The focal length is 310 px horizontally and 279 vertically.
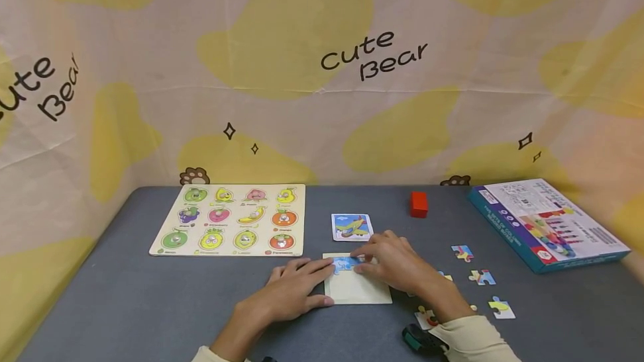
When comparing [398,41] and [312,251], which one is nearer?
[398,41]

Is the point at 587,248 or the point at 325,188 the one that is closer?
the point at 587,248

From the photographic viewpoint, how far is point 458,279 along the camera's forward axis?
0.574 meters

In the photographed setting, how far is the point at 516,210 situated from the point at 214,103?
66.0 cm

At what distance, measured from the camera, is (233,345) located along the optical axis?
0.380 m

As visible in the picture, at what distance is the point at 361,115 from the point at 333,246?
0.299 m

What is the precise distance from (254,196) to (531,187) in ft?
2.048

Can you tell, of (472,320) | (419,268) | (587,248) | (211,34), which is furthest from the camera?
(587,248)

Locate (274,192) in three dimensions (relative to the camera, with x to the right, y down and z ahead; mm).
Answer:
(-115, 32, 739)

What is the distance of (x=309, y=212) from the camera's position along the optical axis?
696mm

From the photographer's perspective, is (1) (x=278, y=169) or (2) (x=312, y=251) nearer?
(2) (x=312, y=251)

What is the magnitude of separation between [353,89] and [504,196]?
417 millimetres

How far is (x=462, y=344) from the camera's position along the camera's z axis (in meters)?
0.408

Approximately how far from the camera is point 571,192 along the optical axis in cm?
75.6

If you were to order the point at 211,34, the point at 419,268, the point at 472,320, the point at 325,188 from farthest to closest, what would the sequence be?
the point at 325,188 → the point at 211,34 → the point at 419,268 → the point at 472,320

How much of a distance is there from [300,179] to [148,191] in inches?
14.74

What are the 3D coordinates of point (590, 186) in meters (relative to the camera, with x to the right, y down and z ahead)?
(0.598, 0.013, 0.741)

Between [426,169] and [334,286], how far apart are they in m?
0.391

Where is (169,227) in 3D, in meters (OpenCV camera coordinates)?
(-0.325, 0.111, 0.645)

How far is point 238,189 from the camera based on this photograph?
753 mm

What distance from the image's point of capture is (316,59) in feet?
1.836

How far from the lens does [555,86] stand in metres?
0.636

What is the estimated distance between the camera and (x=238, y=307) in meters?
0.425
